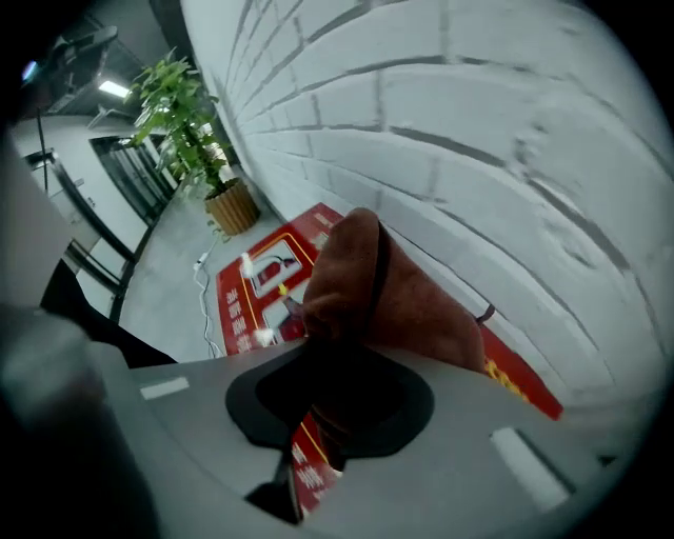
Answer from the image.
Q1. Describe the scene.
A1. A fisheye view shows a red printed surface with pictures and writing beside a white-painted brick wall, with a brown cloth-like item on top of it. A leafy potted plant stands further along the wall, and a white cable lies on the grey floor. Dark-framed doors or panels and a ceiling light are visible in the background.

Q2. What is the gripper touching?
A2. It seems to be touching or just about to touch a soft brown cloth-like item, though the contact point is hard to see.

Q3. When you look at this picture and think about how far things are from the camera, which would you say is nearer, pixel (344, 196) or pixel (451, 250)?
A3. pixel (451, 250)

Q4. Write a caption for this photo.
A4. A gripper reaches toward a brown cloth-like item on a red printed surface beside a white brick wall.

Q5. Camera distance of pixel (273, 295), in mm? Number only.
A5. 149

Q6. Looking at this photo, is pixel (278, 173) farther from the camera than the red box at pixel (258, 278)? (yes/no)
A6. yes

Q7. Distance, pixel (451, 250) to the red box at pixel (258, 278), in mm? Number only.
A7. 209

